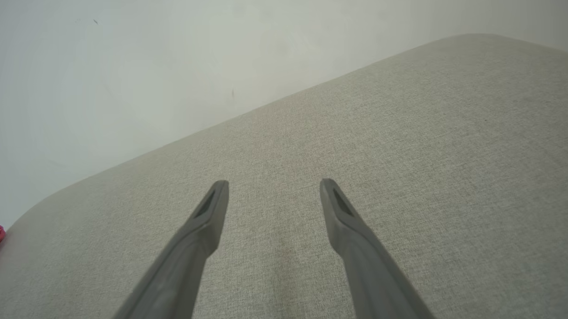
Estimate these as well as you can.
From the camera, how far is the spot at (314, 190)?
A: 4.9 centimeters
B: 2.4 centimeters
C: 20.3 centimeters
D: 10.0 centimeters
Answer: C
Need to know if the spot at (453, 278) is further from the camera than the spot at (279, 45).
A: Yes
B: No
Answer: B
which is deeper the spot at (418, 250) or the spot at (316, 71)
A: the spot at (418, 250)
B: the spot at (316, 71)
Answer: B
depth from camera for the spot at (328, 266)
A: 4.2 centimeters
B: 8.0 centimeters
C: 28.6 centimeters
D: 15.1 centimeters
Answer: D
camera to the spot at (158, 92) distance pls
A: 56.0 centimeters
B: 81.3 centimeters
Answer: A
